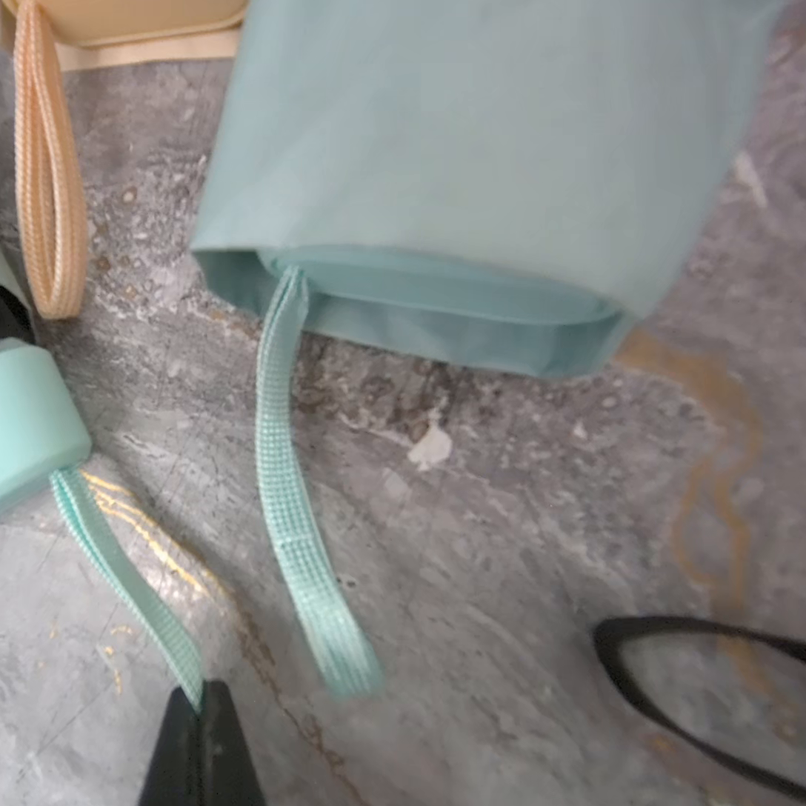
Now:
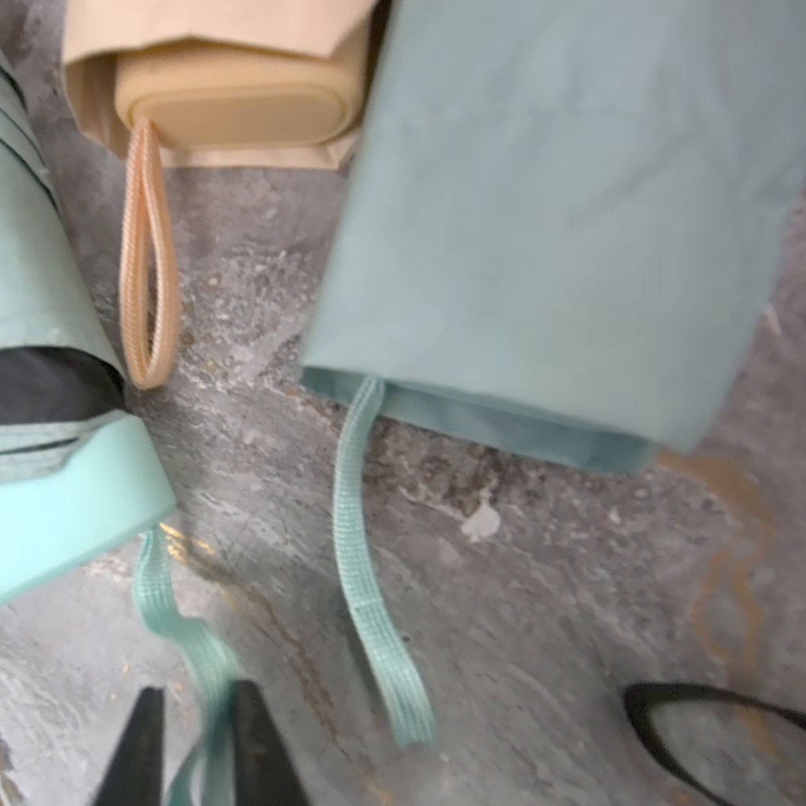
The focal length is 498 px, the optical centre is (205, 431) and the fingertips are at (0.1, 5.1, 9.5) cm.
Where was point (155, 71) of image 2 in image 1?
out of view
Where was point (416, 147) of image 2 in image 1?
out of view
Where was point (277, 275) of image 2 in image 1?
[198, 183]
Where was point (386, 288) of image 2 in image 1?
[272, 136]
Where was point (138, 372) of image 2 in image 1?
[44, 301]
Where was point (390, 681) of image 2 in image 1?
[317, 624]
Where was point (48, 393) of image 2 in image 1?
out of view
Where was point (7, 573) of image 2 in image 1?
out of view
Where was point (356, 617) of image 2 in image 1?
[281, 555]
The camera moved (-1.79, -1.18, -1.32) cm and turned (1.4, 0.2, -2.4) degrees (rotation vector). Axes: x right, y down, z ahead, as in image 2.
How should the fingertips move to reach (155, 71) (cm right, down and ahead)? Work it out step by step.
In image 1: out of view, so can't triangulate
Depth by eye ~ 9.8 cm
Right of the camera ~ -1.0 cm
Down from the camera ~ -6.6 cm
Offset = (right, down, depth) - fingertips = (-1.0, -6.6, 9.8) - (0.1, 5.1, 9.5) = (-1.1, -11.7, 0.3) cm
Is that point where the fingertips would close? no
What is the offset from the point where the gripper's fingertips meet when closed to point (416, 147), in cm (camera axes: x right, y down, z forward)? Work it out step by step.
In image 1: out of view, so can't triangulate
Depth by eye ~ 7.8 cm
Right of the camera ~ 3.3 cm
Down from the camera ~ -4.2 cm
Offset = (right, down, depth) - fingertips = (3.3, -4.2, 7.8) - (0.1, 5.1, 9.5) = (3.2, -9.3, -1.7) cm
Is that point where the fingertips would close? no
